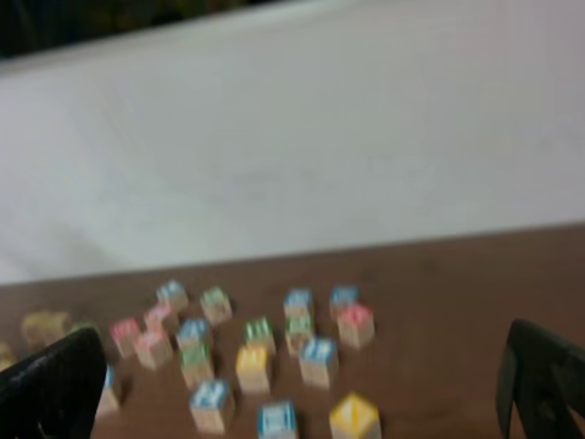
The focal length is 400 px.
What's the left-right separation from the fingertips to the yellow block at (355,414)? Around 4.7 centimeters to the right.
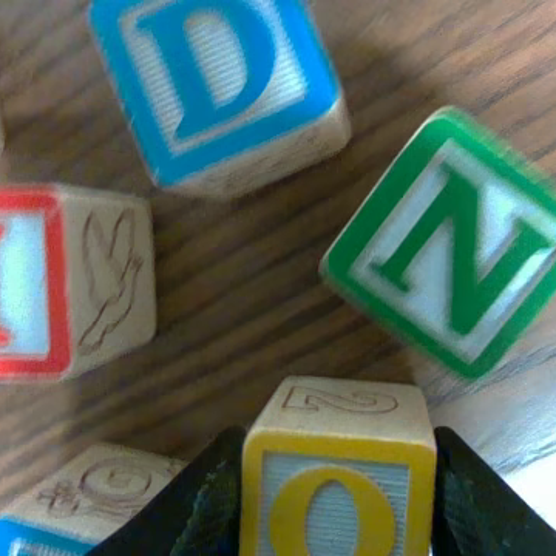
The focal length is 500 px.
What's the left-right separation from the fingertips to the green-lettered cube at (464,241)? Around 2.0 centimeters to the right.
